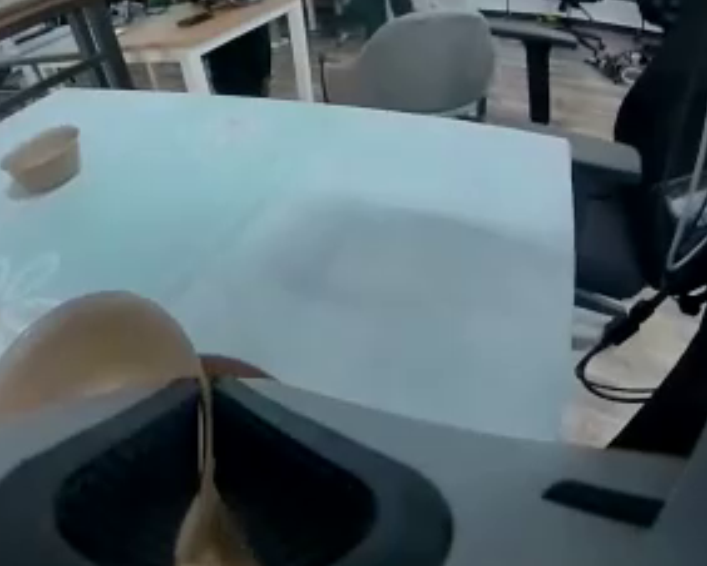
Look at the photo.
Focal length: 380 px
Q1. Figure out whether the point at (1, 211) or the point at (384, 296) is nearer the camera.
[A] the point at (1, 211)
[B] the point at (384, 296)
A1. B

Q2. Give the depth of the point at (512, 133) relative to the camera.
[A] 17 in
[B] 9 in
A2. A

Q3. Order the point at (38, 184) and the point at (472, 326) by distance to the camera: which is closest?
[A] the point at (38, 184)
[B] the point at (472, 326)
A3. B

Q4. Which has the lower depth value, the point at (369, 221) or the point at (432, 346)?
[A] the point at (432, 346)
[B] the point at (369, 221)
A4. A

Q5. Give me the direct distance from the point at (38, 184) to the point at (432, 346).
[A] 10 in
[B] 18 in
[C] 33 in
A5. B

